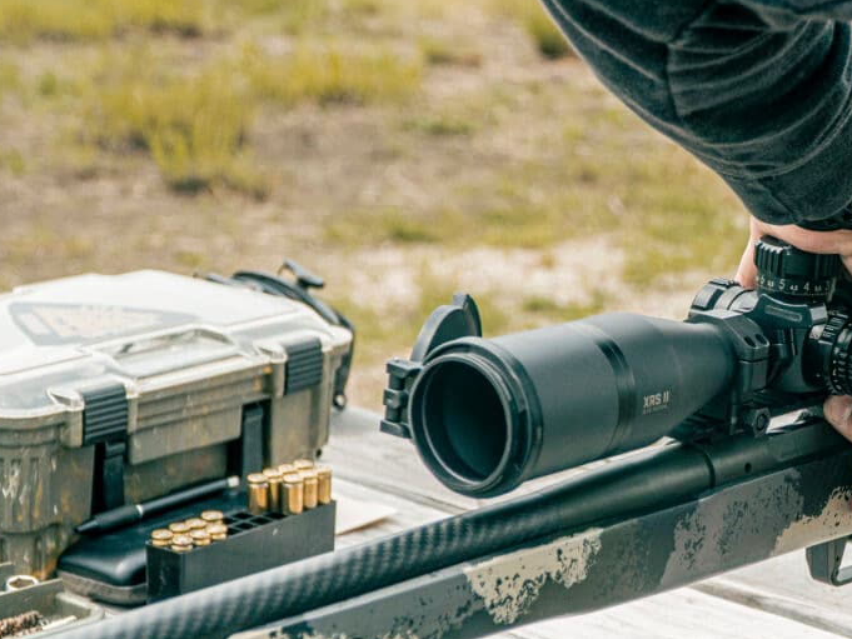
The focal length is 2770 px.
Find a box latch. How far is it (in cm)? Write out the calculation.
Pixel: (106, 443)
Edge pixels: (105, 384), (109, 510)
Size in the image = sqrt((109 - 105)^2 + (510 - 384)^2) = 126 px
Physical size: about 7.2 cm
Depth = focal length * physical size / size in the image = 2770 * 7.2 / 126 = 158.3 cm
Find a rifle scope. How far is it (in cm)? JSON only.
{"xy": [667, 367], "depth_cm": 119.4}
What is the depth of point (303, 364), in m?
1.701
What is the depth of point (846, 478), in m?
1.322
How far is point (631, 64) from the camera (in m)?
1.049
